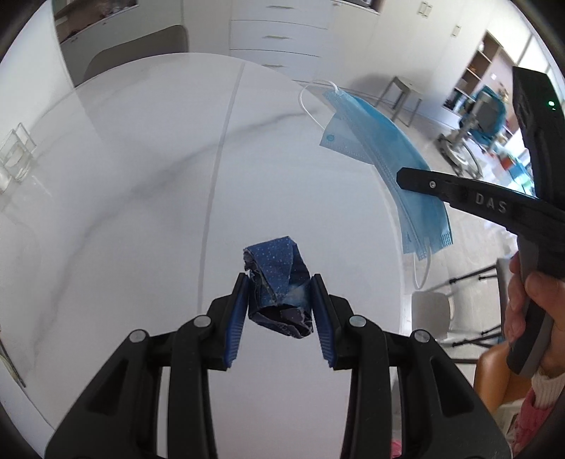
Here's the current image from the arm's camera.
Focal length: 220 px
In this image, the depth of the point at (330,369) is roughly 19.1cm.
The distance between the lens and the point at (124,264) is 20.8cm.
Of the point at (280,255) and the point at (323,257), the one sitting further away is the point at (323,257).
